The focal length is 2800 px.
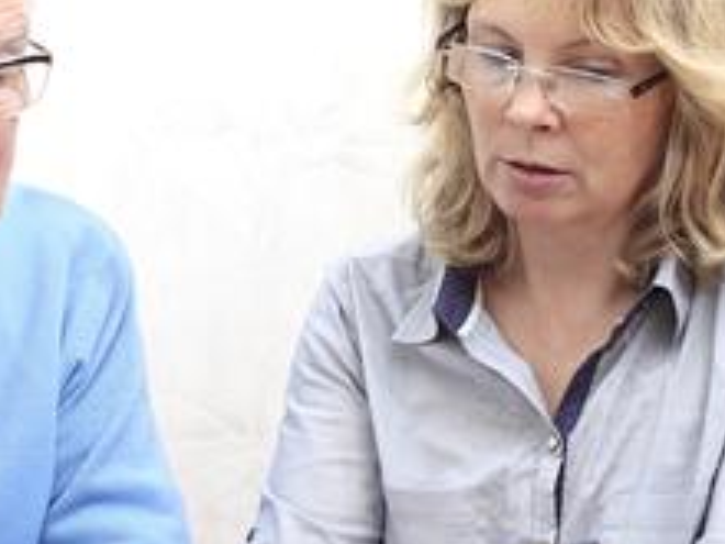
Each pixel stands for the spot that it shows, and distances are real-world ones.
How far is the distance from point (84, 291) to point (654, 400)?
510 mm

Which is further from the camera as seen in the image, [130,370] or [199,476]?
[199,476]

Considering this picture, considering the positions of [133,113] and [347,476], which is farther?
[133,113]

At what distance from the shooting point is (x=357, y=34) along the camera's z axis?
134 inches

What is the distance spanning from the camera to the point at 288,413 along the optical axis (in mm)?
2380

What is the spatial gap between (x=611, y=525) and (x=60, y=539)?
462mm

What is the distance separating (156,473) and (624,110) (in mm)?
510

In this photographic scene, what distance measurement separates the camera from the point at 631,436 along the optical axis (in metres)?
2.28

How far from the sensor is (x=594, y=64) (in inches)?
88.8

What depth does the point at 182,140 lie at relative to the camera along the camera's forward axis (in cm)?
338

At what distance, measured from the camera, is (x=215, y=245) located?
11.2 feet

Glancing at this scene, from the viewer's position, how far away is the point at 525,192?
2.26 m

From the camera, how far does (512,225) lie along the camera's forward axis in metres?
2.38

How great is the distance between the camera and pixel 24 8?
2204mm

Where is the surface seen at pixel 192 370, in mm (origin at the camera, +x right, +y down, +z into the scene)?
(-207, 121, 3414)

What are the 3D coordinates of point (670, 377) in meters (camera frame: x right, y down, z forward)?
(0.25, 0.09, 2.28)

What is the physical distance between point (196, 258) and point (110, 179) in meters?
0.14

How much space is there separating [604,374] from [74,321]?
46 centimetres

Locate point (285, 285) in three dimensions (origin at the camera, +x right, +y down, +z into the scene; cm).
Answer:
(-9, 2, 342)

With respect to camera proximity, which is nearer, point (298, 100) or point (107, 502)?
point (107, 502)

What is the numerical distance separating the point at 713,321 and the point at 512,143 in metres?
0.23
